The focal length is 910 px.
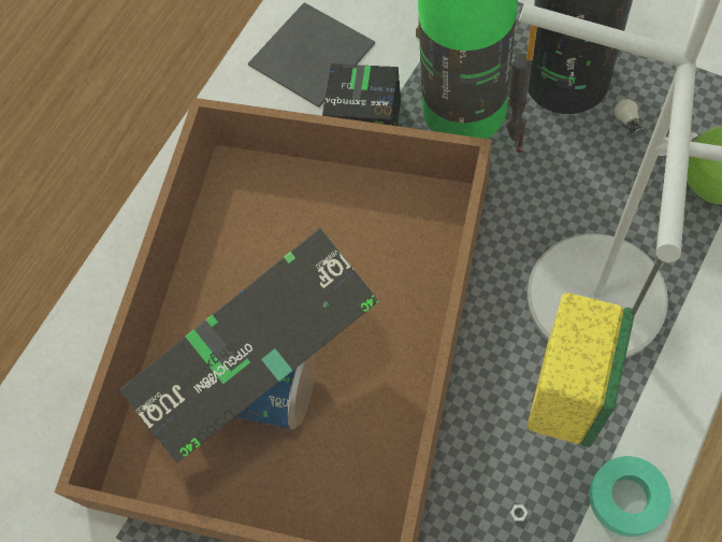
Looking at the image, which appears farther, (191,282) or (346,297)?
(191,282)

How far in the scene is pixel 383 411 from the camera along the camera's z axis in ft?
2.728

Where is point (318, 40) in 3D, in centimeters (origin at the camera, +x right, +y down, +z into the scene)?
(-4.7, -25.7, 101.0)

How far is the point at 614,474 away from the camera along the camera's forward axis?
0.775m

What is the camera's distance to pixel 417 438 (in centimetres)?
81.9

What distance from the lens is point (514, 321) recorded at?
0.859 m

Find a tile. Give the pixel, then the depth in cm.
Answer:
[309, 52], 100.4 cm

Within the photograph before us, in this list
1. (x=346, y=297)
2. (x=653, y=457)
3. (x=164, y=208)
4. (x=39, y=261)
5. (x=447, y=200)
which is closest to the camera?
(x=346, y=297)

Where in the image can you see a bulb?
(630, 116)

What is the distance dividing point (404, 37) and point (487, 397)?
0.419 m

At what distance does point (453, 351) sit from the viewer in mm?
836

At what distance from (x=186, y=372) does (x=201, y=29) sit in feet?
2.464

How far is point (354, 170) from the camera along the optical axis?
0.938 metres

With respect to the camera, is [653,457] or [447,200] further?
[447,200]

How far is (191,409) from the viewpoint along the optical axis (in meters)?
0.712

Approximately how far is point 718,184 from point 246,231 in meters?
0.454

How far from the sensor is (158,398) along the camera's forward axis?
0.712 metres

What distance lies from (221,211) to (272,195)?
0.179 ft

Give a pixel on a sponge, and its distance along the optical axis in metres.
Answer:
(581, 369), 0.493 metres

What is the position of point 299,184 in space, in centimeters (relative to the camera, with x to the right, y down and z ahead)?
(-6.4, -9.0, 93.7)
